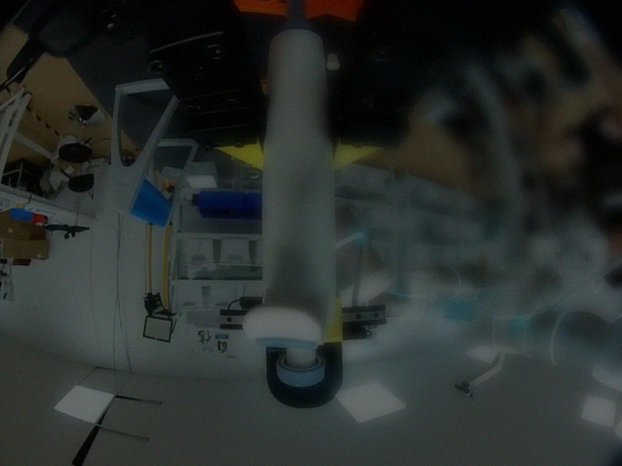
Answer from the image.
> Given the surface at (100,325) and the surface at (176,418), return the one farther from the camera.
surface at (100,325)
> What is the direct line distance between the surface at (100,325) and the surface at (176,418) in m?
1.58
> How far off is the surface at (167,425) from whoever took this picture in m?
1.30
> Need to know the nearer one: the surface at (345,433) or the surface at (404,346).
surface at (345,433)
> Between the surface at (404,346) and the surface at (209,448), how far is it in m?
3.07
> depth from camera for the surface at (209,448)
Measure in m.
1.17
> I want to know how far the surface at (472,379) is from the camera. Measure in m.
0.65
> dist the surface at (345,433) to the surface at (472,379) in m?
1.51
